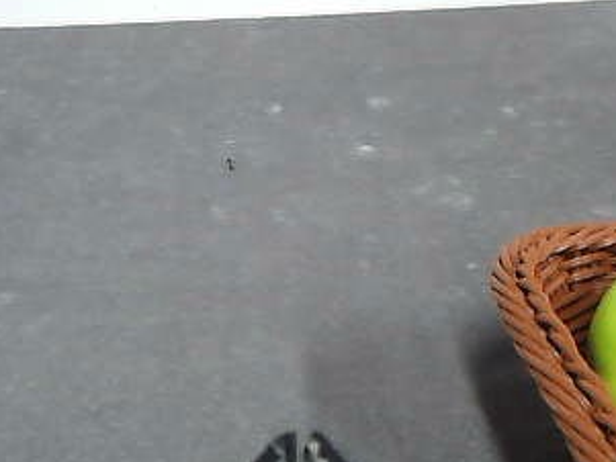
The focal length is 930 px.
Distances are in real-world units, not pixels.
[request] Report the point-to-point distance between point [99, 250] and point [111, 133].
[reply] Best guess: 13.7 cm.
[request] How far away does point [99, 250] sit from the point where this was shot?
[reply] About 42.7 cm from the camera.
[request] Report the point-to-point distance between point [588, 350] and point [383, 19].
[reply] Best guess: 50.0 cm.
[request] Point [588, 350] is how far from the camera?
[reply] I'd say 27.1 cm.
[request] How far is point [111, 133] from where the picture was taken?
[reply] About 54.6 cm.
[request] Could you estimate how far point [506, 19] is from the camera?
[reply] The camera is 72.3 cm from point [506, 19].
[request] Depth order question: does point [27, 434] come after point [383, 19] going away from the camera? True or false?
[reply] False.
